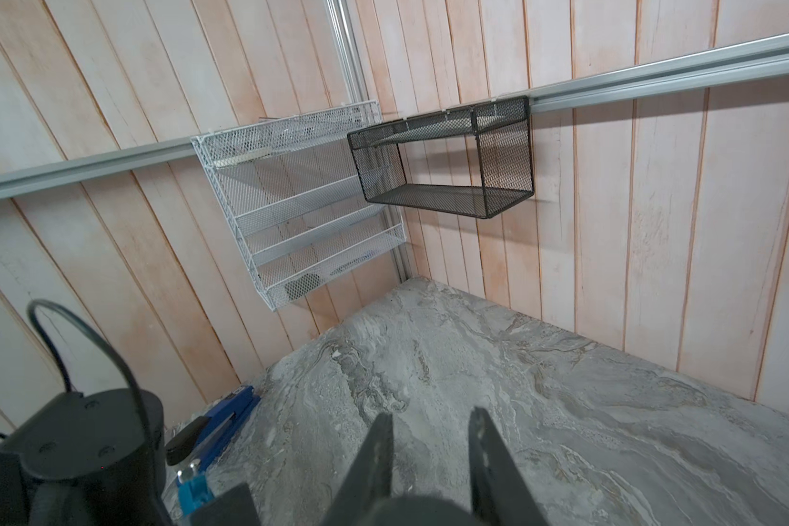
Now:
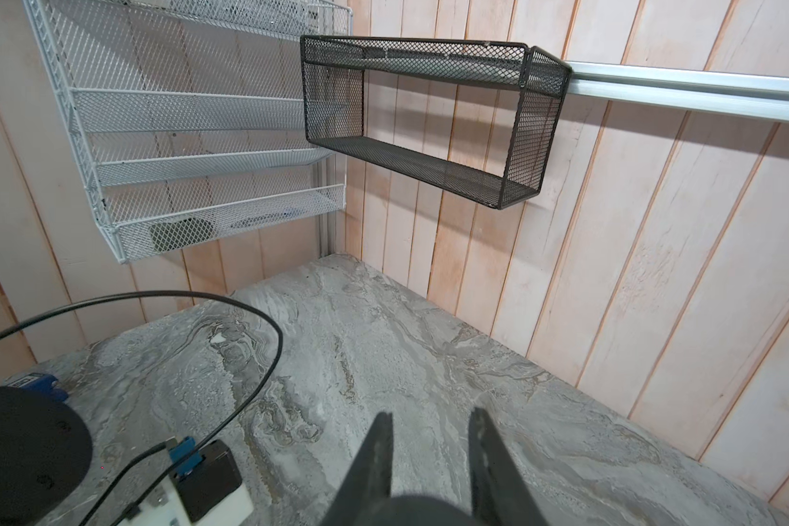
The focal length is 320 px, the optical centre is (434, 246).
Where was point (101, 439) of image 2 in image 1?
[280, 420]
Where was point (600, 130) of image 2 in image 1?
[574, 128]
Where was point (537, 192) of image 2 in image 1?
[531, 193]
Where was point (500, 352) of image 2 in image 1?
[550, 331]
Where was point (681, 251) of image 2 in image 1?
[669, 209]
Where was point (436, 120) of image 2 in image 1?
[455, 155]
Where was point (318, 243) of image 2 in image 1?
[397, 271]
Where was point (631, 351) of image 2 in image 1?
[659, 307]
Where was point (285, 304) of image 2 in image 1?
[377, 323]
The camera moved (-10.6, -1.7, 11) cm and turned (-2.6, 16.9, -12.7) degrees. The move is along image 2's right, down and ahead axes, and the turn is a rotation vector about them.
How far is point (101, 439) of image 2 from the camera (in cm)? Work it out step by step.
Match in image 1: (280, 420)
Lens distortion: small, but non-square pixels can throw off triangulation
Depth by eye ≈ 33.8 cm
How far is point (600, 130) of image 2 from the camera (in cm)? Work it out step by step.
Match in image 1: (574, 128)
Lens distortion: small
Corrected for the turn = (574, 128) rotated by (2.6, -16.9, 12.7) degrees = (495, 144)
Shift in x = 495 - 600 = -105 px
Pixels from centre = 495 - 434 = 61 px
Depth = (focal length · move right - pixels from centre · move ahead) / shift = (320 · (-10.6) - 61 · 11) / (-105) = (-3392 - 671) / (-105) = -4063 / (-105) = 38.7 cm
